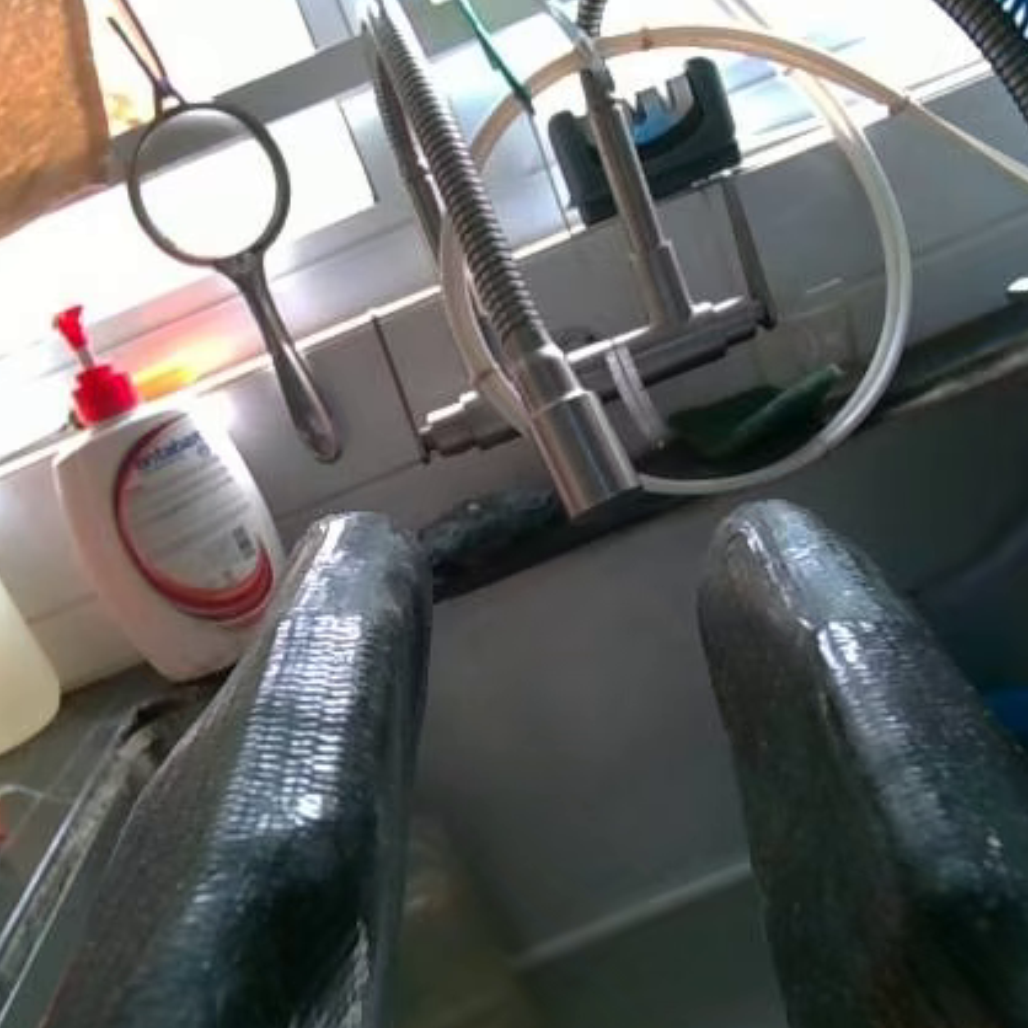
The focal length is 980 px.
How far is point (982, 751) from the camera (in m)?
0.062
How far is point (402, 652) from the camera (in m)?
0.075
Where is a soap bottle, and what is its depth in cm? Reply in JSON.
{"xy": [166, 510], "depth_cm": 46.2}
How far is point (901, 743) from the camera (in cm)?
6.3
